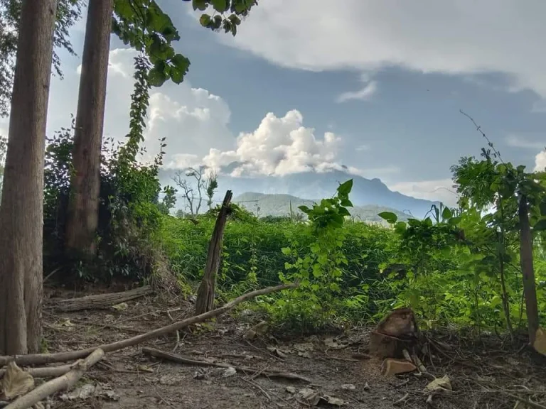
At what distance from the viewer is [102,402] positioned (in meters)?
1.63

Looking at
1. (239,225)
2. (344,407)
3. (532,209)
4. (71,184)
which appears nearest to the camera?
(344,407)

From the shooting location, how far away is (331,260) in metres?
2.75

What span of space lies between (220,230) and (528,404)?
7.08ft

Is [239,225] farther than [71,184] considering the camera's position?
Yes

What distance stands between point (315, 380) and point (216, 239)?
55.1 inches

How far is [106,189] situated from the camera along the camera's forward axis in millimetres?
3996

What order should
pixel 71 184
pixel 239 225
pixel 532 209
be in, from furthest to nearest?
pixel 239 225 → pixel 71 184 → pixel 532 209

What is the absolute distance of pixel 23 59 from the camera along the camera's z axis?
6.16ft

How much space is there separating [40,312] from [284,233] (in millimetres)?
3316

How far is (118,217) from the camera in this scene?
3.97 m

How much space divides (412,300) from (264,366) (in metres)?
0.98

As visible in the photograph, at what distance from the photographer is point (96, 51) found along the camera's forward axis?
3865mm

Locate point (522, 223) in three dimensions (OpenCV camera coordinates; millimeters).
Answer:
(1374, 104, 2137)

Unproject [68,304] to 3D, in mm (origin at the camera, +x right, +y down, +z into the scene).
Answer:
(-1726, 850, 3273)

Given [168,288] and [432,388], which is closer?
[432,388]

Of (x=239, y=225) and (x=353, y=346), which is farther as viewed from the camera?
(x=239, y=225)

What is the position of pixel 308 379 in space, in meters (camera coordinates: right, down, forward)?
(0.18, 0.90, 1.99)

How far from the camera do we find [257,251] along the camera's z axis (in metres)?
4.90

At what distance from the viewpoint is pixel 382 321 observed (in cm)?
238

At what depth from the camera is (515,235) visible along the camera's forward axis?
2250mm

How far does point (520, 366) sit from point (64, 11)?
21.8 ft

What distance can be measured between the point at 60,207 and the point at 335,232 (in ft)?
9.12
